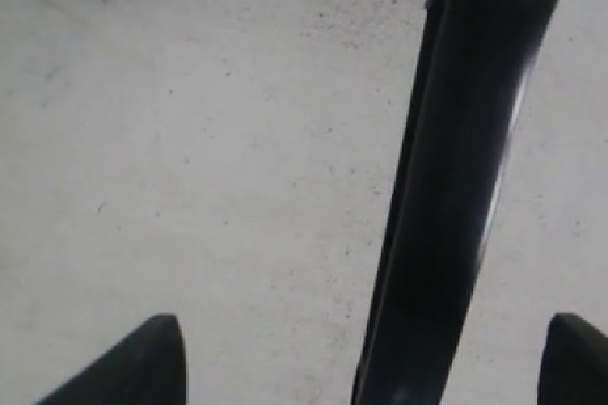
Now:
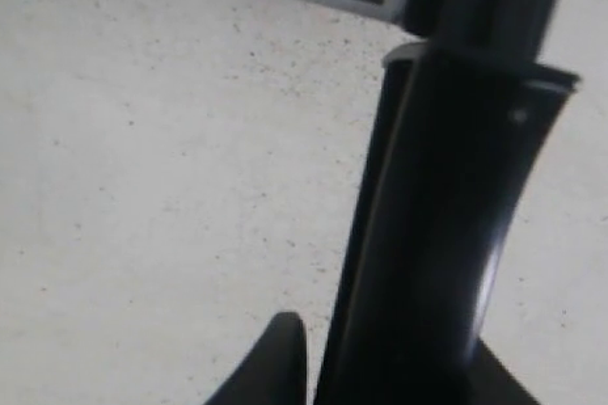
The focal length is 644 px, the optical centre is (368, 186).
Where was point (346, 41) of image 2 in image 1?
[394, 1]
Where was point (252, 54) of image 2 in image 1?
[320, 16]
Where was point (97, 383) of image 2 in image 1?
[198, 292]
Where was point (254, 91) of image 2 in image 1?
[322, 45]
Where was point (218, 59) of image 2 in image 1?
[294, 21]
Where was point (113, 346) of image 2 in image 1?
[211, 260]
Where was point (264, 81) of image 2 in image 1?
[329, 38]
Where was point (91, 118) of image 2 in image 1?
[196, 72]
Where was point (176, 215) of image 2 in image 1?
[261, 149]
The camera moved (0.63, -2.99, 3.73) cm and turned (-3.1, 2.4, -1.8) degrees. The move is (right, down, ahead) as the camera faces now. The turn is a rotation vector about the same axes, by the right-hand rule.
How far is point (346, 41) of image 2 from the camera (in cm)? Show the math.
Match in image 1: (394, 1)
Lens distortion: small
With the camera's turn undone = (394, 1) rotated by (3.1, -2.4, 1.8) degrees = (374, -37)
Parallax in y = -37 - 41 = -78 px
Pixels from centre = -37 - 186 = -223 px
Depth = (focal length × move down - pixels from centre × move ahead) / parallax = (644 × (-2.99) - (-223) × 3.73) / (-78) = (-1925.56 - (-831.79)) / (-78) = -1093.77 / (-78) = 14.0 cm
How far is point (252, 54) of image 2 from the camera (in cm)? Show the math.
Match in image 1: (320, 16)
Lens distortion: small
With the camera's turn undone = (320, 16) rotated by (3.1, -2.4, 1.8) degrees = (298, -24)
Parallax in y = -24 - 54 = -78 px
Pixels from centre = -24 - 186 = -210 px
Depth = (focal length × move down - pixels from centre × move ahead) / parallax = (644 × (-2.99) - (-210) × 3.73) / (-78) = (-1925.56 - (-783.3)) / (-78) = -1142.26 / (-78) = 14.6 cm
